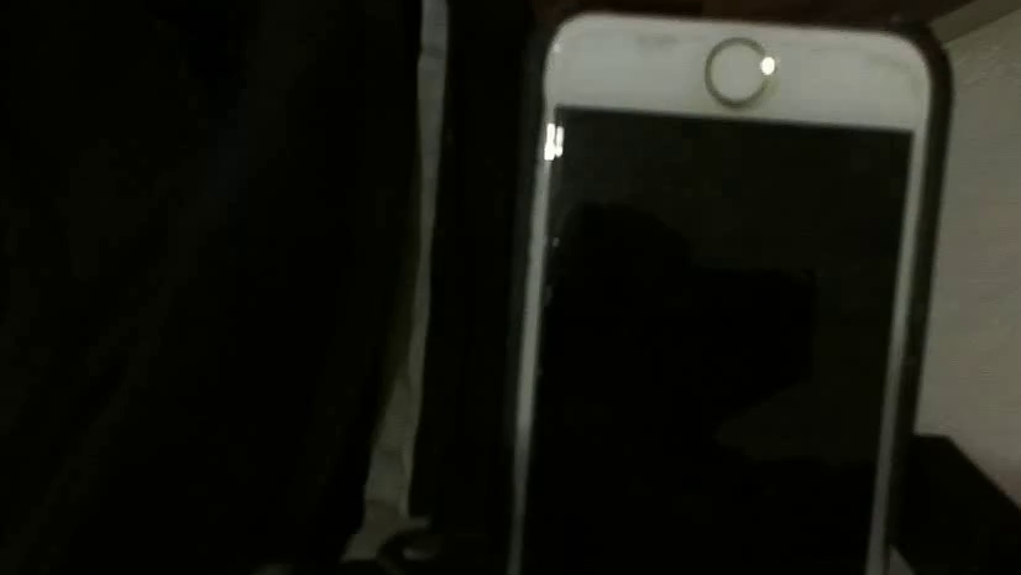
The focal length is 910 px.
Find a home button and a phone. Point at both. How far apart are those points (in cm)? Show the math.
Home button: pixel (738, 73), depth ≈ 14.0 cm
Phone: pixel (722, 369), depth ≈ 15.0 cm
Gap across the image ≈ 4.5 cm
Depth gap = 15.0 − 14.0 = 1.0 cm
Total distance = √(gap across the image² + depth gap²) = √(4.5² + 1.0²) = 4.6 cm
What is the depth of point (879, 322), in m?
0.148
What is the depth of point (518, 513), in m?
0.155
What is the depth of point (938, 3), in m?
0.369
